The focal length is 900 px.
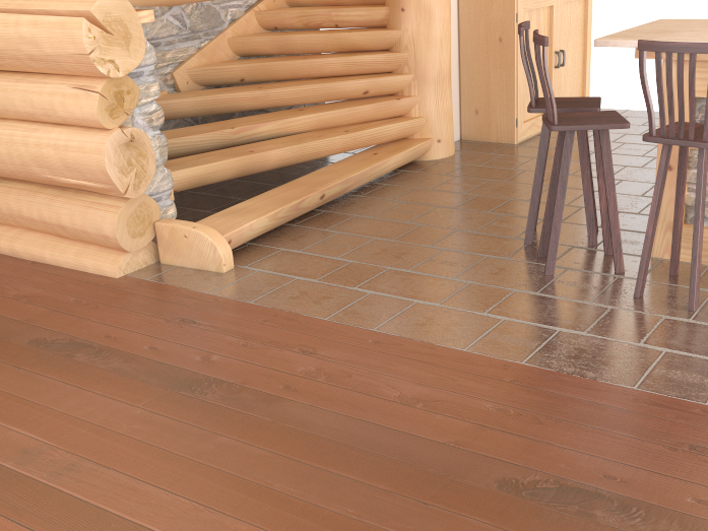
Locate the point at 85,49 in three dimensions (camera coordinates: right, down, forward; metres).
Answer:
(-1.46, -1.18, 5.00)

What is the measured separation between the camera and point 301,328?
459 centimetres

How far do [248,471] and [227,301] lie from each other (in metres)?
1.78

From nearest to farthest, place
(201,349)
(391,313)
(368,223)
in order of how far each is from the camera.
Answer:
(201,349)
(391,313)
(368,223)

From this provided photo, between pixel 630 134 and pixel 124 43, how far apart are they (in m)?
5.08

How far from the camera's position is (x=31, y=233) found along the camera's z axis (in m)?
5.99

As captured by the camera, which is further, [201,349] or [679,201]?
[679,201]

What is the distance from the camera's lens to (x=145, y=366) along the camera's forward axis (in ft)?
14.1

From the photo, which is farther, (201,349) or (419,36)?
(419,36)

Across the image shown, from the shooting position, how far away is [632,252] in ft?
17.6

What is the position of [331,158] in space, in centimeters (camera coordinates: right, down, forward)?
(-20, -96, 819)

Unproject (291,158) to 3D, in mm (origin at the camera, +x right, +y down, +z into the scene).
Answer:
(-467, -792, 6739)

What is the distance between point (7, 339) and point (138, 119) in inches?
62.3

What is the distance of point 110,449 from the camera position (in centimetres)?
358

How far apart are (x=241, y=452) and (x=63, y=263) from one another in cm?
274

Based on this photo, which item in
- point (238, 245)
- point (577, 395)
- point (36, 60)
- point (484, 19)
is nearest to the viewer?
point (577, 395)

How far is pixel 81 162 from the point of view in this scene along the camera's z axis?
5.31m

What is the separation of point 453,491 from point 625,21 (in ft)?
33.2

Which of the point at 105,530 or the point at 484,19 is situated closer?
the point at 105,530

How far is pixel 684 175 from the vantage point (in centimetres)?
467

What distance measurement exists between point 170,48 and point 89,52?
2334 millimetres

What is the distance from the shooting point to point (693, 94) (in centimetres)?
416

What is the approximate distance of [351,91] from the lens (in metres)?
7.56
